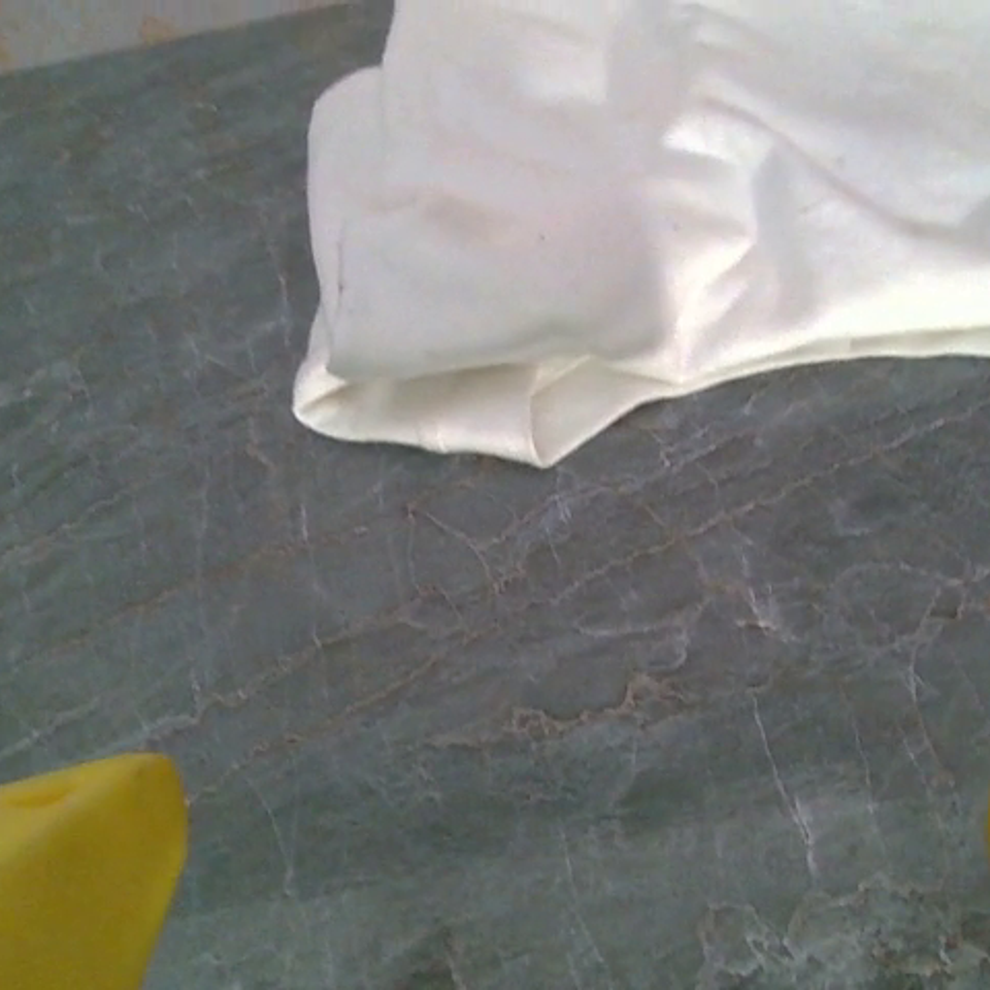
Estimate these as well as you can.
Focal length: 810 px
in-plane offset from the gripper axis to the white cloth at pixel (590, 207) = 0.1cm to the right / 4.7cm up.
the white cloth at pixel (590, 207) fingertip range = 15.9cm.
